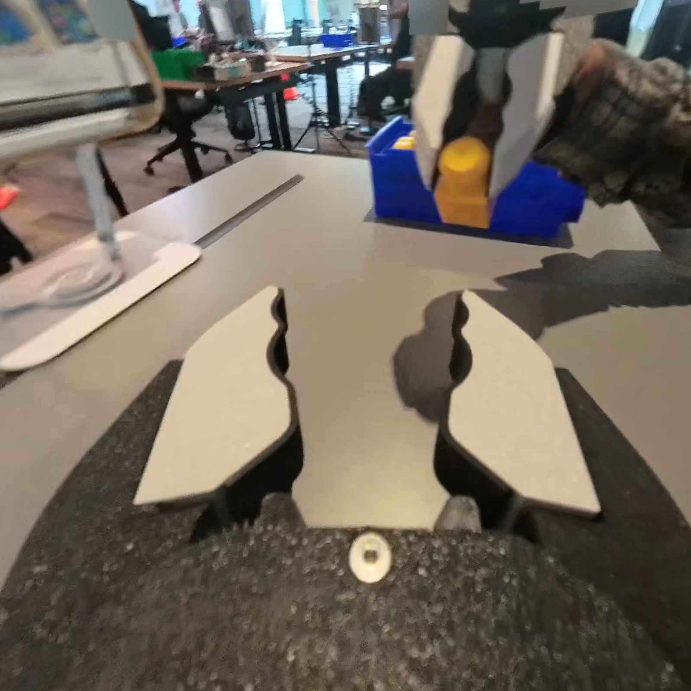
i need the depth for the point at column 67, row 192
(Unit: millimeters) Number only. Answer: 2689
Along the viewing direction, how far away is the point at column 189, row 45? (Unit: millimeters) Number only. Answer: 3451
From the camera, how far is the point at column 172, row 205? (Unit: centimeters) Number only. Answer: 57.8
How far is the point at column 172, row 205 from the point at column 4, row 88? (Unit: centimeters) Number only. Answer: 29.9
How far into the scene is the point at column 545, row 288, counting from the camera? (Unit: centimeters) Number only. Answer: 37.6
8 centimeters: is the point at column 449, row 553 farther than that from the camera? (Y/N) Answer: N.
